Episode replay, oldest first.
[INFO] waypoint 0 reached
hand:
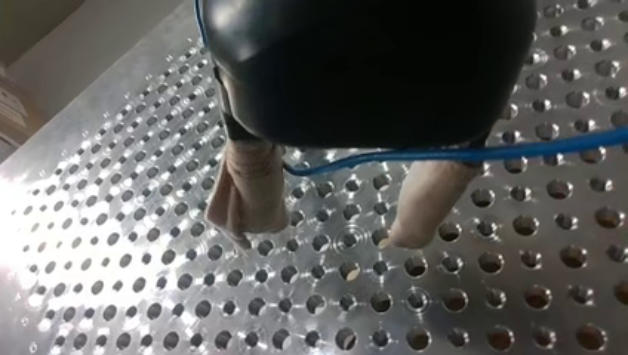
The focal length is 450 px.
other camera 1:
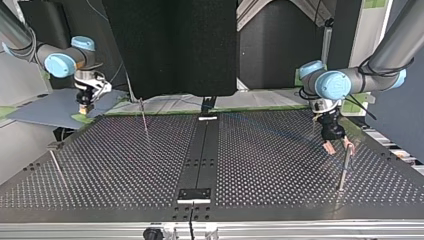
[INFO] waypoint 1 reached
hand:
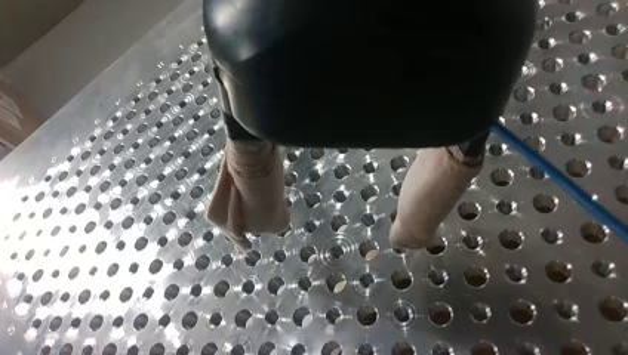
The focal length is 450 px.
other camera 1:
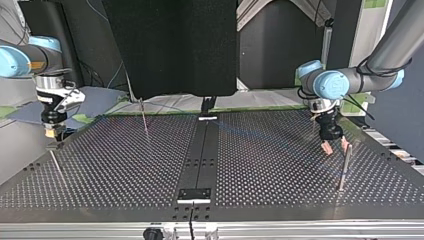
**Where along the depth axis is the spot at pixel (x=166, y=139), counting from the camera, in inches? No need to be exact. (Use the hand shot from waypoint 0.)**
11 inches

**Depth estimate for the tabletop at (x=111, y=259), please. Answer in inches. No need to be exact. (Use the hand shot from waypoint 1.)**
10 inches

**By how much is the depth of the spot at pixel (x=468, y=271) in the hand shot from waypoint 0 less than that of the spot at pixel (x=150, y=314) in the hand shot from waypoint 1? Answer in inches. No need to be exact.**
2 inches

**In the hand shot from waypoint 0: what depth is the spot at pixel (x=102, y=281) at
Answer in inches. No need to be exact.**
10 inches

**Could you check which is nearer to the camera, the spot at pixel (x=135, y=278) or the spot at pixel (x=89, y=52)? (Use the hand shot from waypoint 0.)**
The spot at pixel (x=135, y=278)

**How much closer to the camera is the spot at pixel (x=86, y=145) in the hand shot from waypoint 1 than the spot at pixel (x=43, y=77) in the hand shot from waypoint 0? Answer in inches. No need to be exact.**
63 inches

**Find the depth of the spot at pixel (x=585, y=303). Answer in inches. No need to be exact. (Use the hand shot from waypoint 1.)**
6 inches

